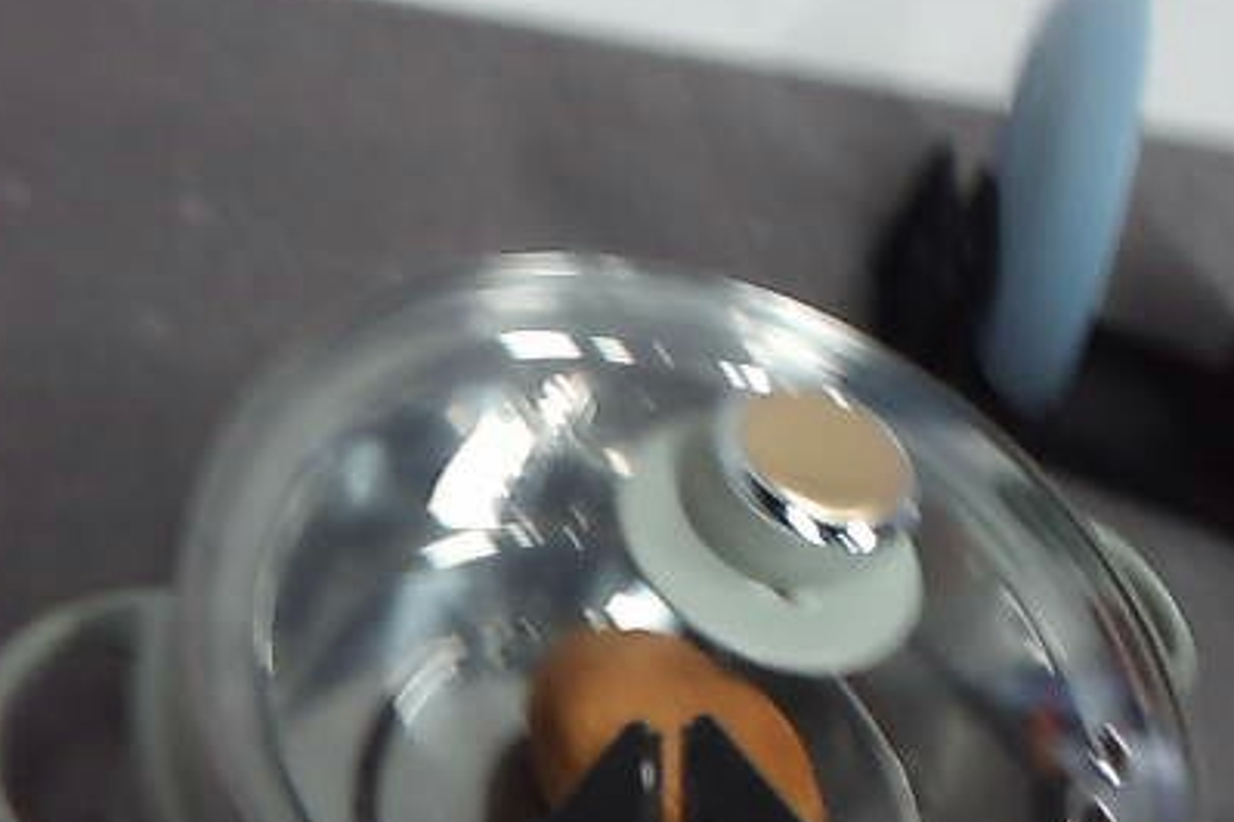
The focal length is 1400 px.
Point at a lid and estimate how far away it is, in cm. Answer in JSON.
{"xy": [558, 440], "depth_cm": 41.2}
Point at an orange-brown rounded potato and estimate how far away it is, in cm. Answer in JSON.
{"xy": [604, 678], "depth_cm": 35.9}
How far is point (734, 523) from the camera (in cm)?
28.6
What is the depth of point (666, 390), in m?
0.414
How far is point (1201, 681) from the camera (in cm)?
59.4
